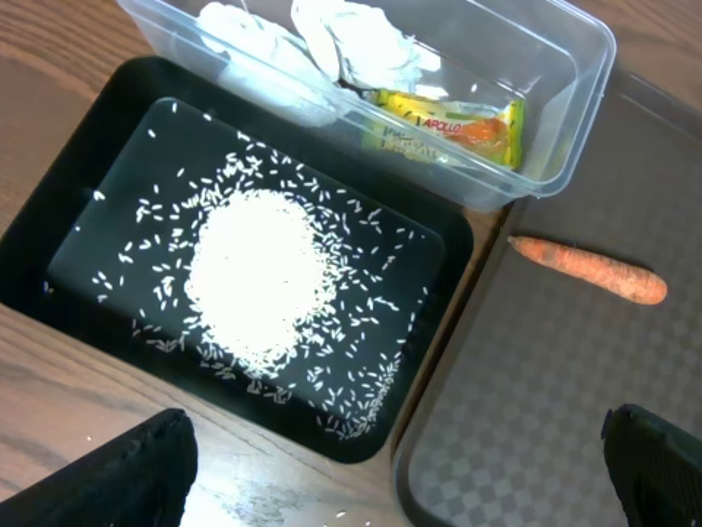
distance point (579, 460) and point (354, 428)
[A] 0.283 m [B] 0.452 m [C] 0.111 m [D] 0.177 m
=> D
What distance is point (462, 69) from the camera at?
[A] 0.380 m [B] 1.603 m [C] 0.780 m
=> A
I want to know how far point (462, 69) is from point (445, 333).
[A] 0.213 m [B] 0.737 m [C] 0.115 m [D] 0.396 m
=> A
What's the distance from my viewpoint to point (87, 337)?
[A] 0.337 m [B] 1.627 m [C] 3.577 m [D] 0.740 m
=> A
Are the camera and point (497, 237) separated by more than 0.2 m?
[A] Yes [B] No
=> A
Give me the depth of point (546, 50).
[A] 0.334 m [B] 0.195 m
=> A
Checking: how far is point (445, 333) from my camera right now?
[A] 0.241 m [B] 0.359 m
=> B
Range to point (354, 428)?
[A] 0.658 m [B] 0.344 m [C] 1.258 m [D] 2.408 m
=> B
